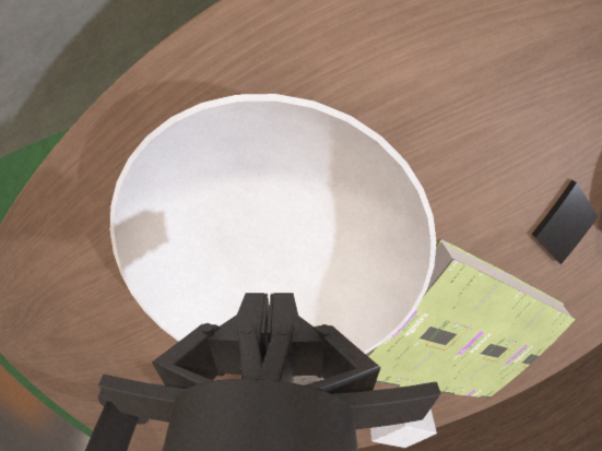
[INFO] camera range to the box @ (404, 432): 28.6cm
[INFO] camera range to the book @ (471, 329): 22.1cm
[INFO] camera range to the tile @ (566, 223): 19.1cm
